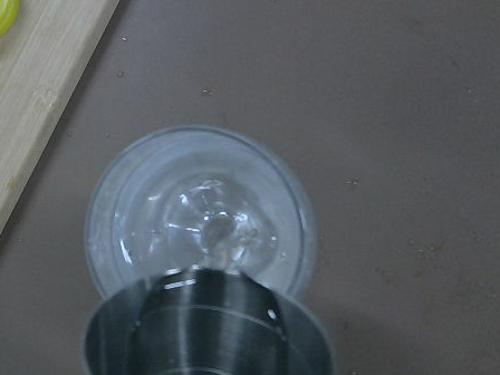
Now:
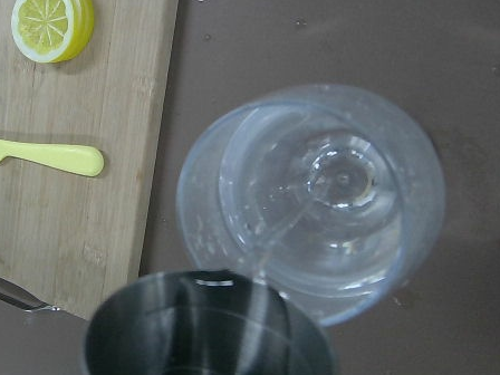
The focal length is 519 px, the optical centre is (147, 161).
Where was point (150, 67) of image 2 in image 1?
[57, 81]
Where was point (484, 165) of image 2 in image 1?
[322, 261]
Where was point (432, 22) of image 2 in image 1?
[313, 128]
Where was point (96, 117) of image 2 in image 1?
out of view
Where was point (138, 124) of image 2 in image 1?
[27, 132]
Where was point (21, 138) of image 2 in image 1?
out of view
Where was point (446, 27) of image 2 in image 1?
[323, 136]
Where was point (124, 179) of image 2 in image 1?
out of view
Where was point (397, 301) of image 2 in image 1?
hidden
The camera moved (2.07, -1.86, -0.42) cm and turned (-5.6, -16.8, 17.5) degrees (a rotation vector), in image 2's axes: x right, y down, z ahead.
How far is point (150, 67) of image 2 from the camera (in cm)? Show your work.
Same point in image 1: (57, 81)
Lens distortion: small
Corrected for the turn = (57, 81) rotated by (5.6, 16.8, -17.5) degrees = (180, 38)
Disparity in x = 180 − 150 = 30 px
Pixels from centre = 180 − 147 = 33 px
Depth = (focal length × move right − pixels from centre × move ahead) / disparity = (519 × 2.07 − 33 × (-0.42)) / 30 = (1074.33 − (-13.86)) / 30 = 1088.19 / 30 = 36.3 cm
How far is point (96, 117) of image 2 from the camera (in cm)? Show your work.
Same point in image 1: out of view, so can't triangulate
Depth ≈ 38.3 cm
